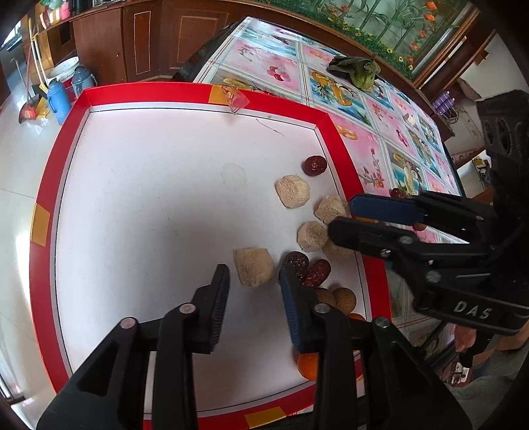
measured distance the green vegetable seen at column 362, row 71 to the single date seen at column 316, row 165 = 33 centimetres
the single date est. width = 2 centimetres
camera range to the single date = 18 centimetres
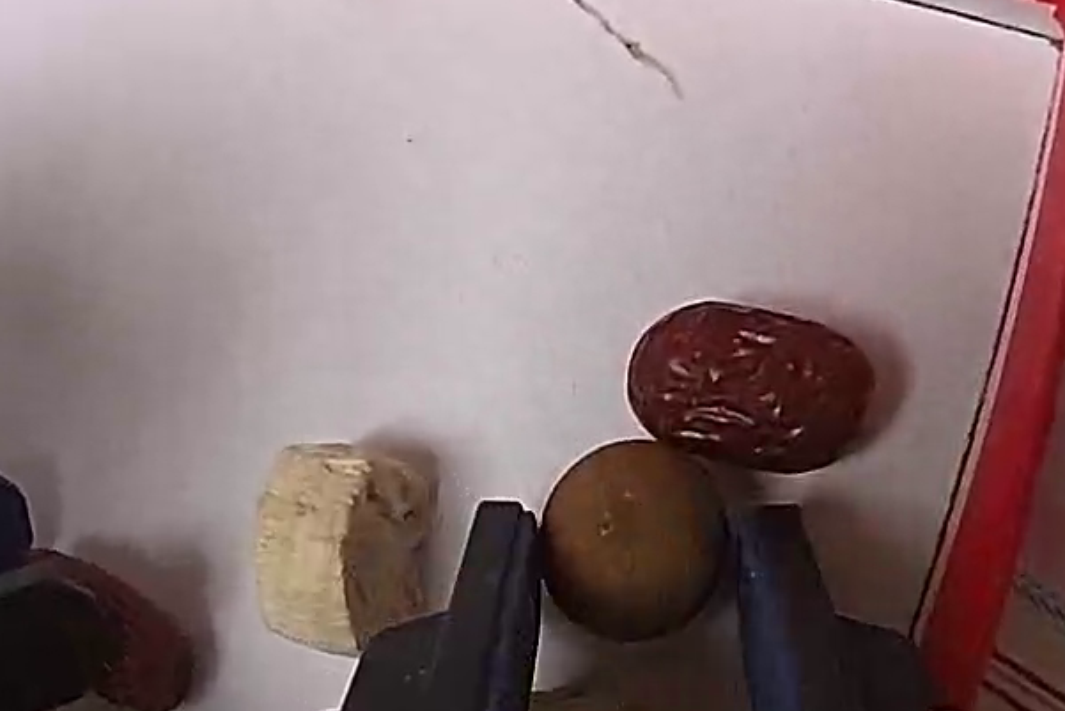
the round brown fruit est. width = 2 centimetres
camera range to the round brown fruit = 11 centimetres
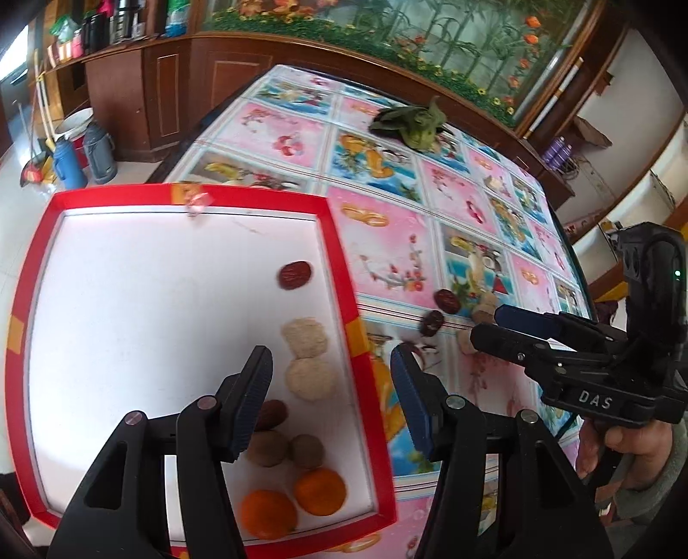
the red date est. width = 2 centimetres
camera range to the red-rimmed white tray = 20 centimetres
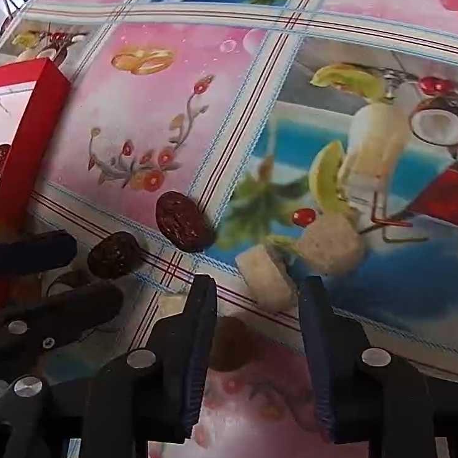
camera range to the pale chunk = 13 centimetres
